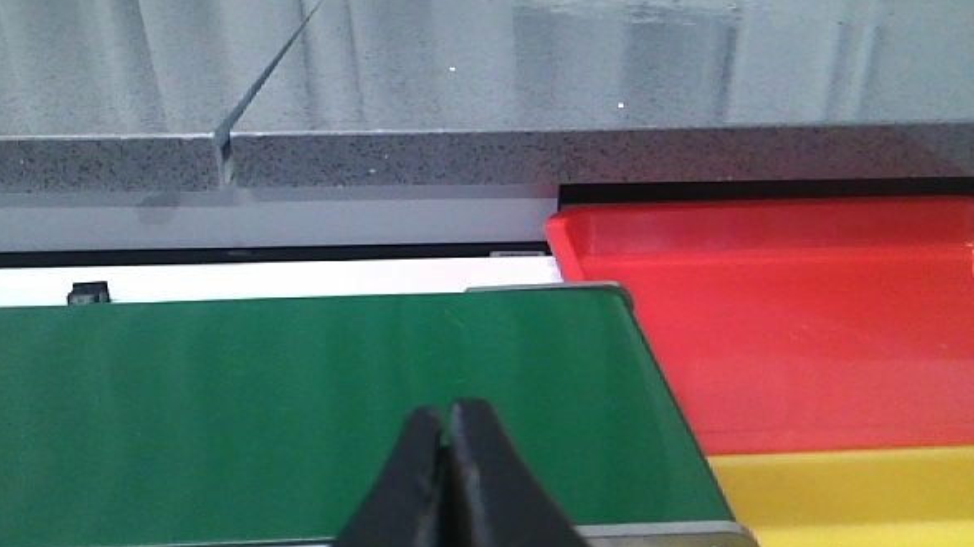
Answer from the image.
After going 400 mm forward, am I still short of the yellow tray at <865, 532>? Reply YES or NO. NO.
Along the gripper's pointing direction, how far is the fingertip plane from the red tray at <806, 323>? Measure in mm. 342
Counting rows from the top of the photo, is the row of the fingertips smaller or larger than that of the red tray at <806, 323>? Larger.
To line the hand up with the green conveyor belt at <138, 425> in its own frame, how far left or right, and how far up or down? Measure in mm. left by 115, down by 97
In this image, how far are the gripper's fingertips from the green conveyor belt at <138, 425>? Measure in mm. 220
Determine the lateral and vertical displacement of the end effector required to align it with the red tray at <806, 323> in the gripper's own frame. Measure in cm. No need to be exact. right by 21, down by 14
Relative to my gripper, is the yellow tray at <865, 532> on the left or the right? right
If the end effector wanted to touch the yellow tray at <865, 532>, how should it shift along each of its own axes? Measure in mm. right by 170, down by 157, forward by 177
